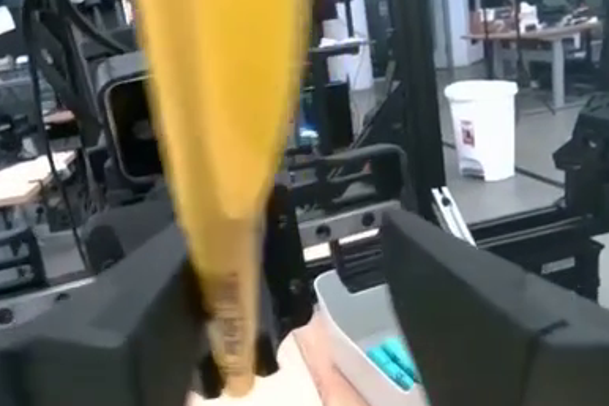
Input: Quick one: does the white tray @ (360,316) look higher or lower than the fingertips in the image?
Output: Lower
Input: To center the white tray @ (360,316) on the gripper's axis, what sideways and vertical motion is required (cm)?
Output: Right: 9.6cm; down: 28.0cm
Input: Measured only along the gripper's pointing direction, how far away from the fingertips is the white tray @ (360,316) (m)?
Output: 0.328m
